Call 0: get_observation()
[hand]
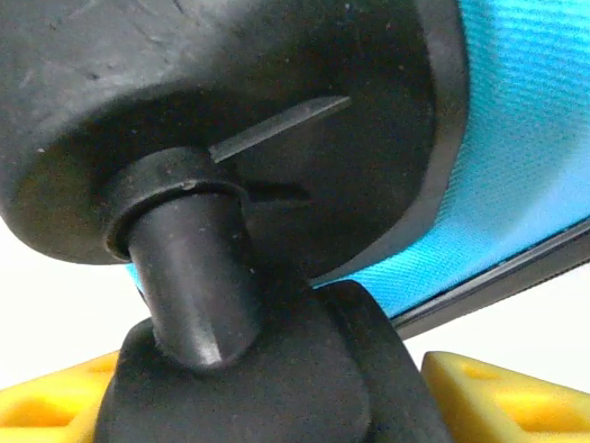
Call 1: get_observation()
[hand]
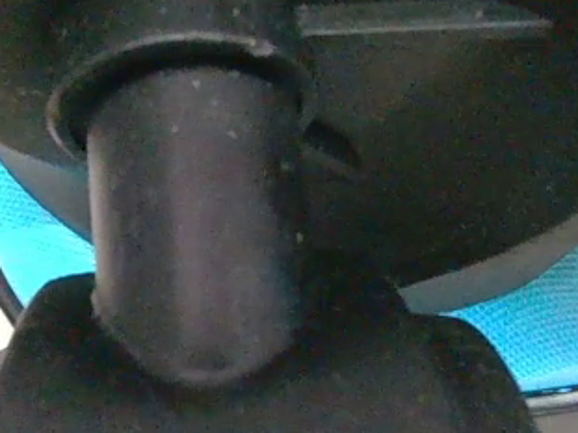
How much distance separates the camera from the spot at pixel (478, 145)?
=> Looks like 8.4 cm.
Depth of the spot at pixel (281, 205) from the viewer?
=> Its depth is about 6.3 cm.
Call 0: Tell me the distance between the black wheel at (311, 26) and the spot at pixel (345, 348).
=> Somewhere around 4.3 cm.
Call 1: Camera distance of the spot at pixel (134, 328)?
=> Somewhere near 6.0 cm.
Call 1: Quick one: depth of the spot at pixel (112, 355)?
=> The depth is 6.2 cm.
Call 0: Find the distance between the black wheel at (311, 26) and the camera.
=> 5.4 cm.
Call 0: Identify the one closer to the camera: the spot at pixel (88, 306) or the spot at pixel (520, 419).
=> That's the spot at pixel (520, 419).
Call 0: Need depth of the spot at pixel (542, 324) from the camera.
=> The depth is 23.0 cm.
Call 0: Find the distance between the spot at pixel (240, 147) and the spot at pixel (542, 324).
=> ~22.5 cm
